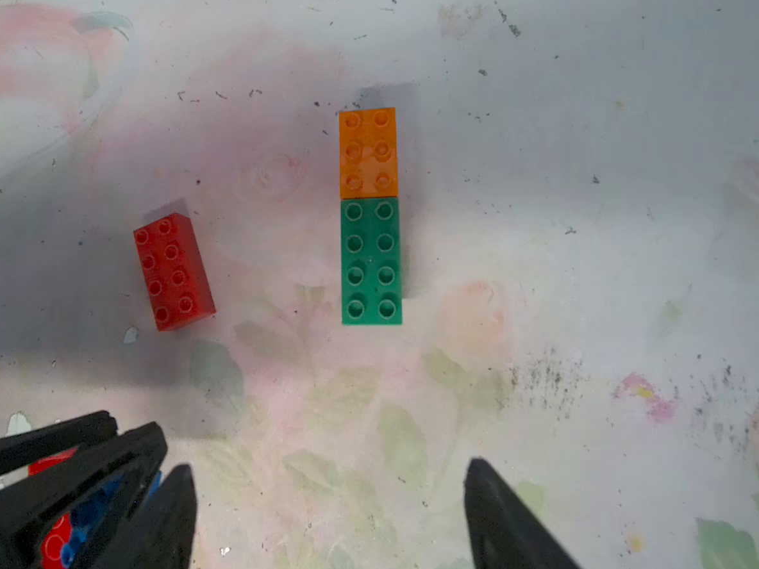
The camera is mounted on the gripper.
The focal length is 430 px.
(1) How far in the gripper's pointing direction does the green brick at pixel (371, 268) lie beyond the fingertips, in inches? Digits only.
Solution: 5.4
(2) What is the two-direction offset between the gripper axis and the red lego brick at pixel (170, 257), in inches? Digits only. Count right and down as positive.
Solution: -3.8, 1.9
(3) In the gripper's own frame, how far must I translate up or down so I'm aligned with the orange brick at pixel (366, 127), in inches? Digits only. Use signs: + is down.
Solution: -1.1
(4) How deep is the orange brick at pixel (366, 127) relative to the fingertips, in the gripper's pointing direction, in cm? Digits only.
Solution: 18.3
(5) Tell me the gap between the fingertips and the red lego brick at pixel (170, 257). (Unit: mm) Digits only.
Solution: 207
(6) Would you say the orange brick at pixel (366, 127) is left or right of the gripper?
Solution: right
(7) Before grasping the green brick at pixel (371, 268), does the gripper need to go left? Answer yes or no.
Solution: no
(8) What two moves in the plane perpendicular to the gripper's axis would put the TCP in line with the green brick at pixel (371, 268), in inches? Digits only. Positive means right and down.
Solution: 1.0, 1.3
